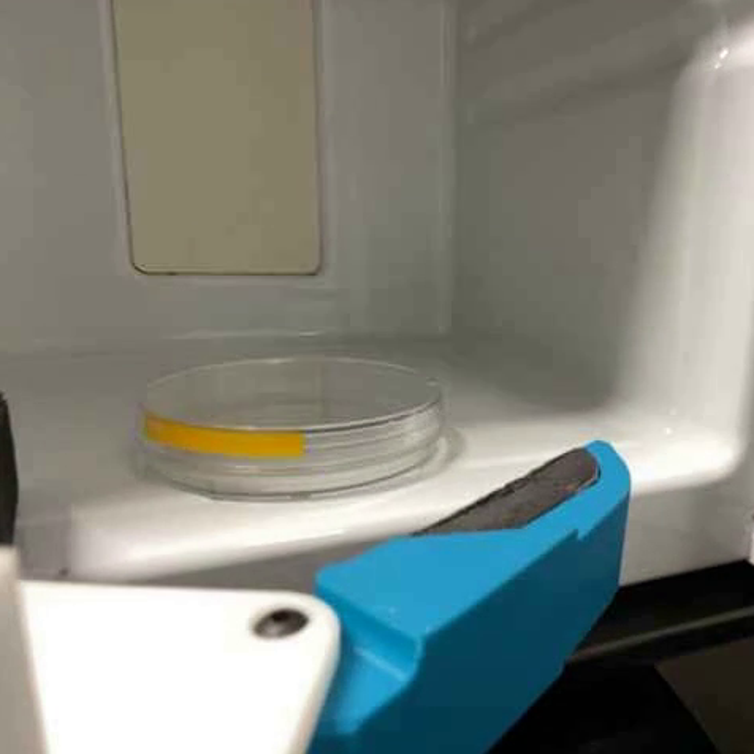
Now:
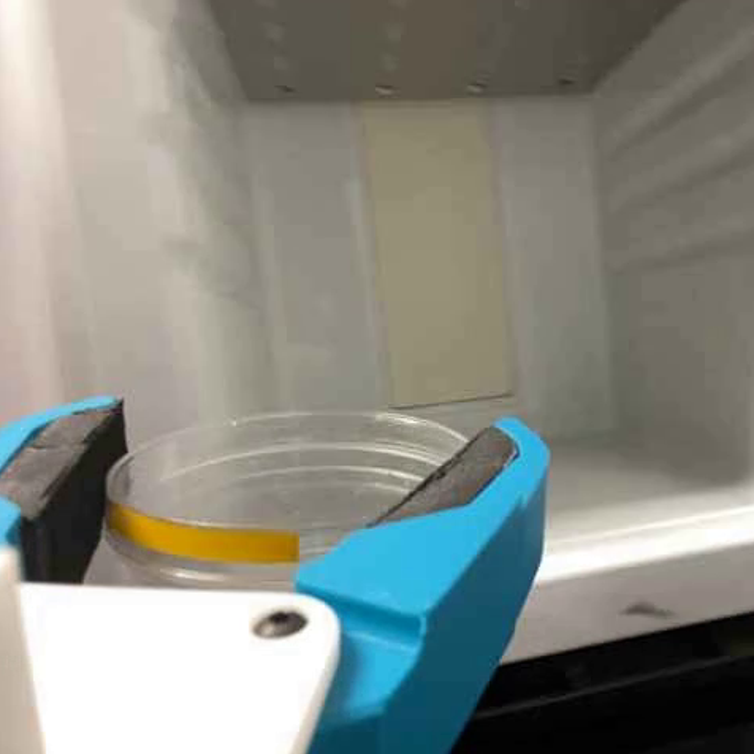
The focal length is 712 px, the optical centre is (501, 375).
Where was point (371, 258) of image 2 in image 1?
[121, 51]
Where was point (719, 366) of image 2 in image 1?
[589, 253]
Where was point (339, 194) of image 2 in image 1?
out of view
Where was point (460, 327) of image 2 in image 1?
[251, 171]
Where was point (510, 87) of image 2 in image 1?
out of view
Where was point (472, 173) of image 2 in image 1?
out of view
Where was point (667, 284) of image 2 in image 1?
[533, 141]
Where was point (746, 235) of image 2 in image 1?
[650, 61]
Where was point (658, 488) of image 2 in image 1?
[491, 408]
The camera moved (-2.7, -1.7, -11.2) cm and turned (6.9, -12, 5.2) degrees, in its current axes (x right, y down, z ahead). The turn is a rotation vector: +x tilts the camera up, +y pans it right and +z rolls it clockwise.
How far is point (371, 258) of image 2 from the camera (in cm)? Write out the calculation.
Match in image 1: (121, 51)
Lens distortion: small
With the camera's turn undone = (121, 51) rotated by (-6.9, 12, -5.2) degrees = (287, 196)
Shift in x = 287 - 371 = -84 px
Pixels from centre = 287 - 501 = -214 px
Depth = (focal length * move right - pixels from centre * move ahead) / shift = (712 * (-2.7) - (-214) * (-11.2)) / (-84) = (-1922.4 - 2396.8) / (-84) = -4319.2 / (-84) = 51.4 cm
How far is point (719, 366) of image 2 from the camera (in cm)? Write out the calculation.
Match in image 1: (589, 253)
Lens distortion: small
With the camera's turn undone = (589, 253) rotated by (-6.9, 12, -5.2) degrees = (736, 322)
Shift in y = 322 - 366 = -44 px
Pixels from centre = 322 - 375 = -53 px
Depth = (focal length * move down - pixels from centre * move ahead) / shift = (712 * (-1.7) - (-53) * (-11.2)) / (-44) = (-1210.4 - 593.6) / (-44) = -1804 / (-44) = 41.0 cm
